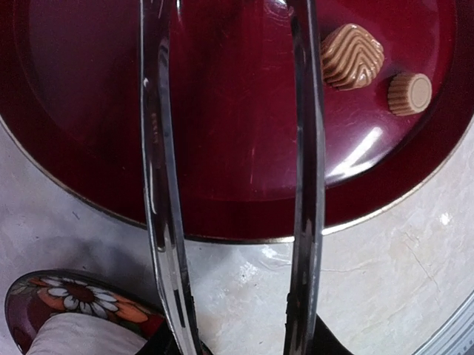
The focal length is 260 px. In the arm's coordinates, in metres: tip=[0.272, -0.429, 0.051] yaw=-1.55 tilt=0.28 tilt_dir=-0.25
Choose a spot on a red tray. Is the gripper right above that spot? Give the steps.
Red tray: pixel (69, 70)
Where the gripper would land: (234, 261)
Error right in the image ≈ -0.079 m
Error up in the image ≈ 0.103 m
Image right, in the arm's axes = (cos(yaw), sin(yaw)) = (cos(-1.55), sin(-1.55)) = (0.021, -1.000)
Image up, in the arm's axes = (-sin(yaw), cos(yaw)) = (1.000, 0.021)
Move = error right · image right + error up · image up = -0.079 · (0.021, -1.000) + 0.103 · (1.000, 0.021) = (0.101, 0.081) m
Target = tip + move = (0.272, -0.429) + (0.101, 0.081) = (0.373, -0.348) m
Distance to move = √(0.101² + 0.081²) = 0.129 m
Lined up (within 0.02 m)? 0.129 ≥ 0.02, so no
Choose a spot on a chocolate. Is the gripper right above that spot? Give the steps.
Chocolate: pixel (352, 57)
Where the gripper would land: (234, 261)
Error right in the image ≈ 0.050 m
Error up in the image ≈ 0.099 m
Image right, in the arm's axes = (cos(yaw), sin(yaw)) = (cos(-1.55), sin(-1.55)) = (0.021, -1.000)
Image up, in the arm's axes = (-sin(yaw), cos(yaw)) = (1.000, 0.021)
Move = error right · image right + error up · image up = 0.050 · (0.021, -1.000) + 0.099 · (1.000, 0.021) = (0.100, -0.048) m
Target = tip + move = (0.272, -0.429) + (0.100, -0.048) = (0.372, -0.477) m
Distance to move = √(0.100² + (-0.048)²) = 0.111 m
Lined up (within 0.02 m)? 0.111 ≥ 0.02, so no
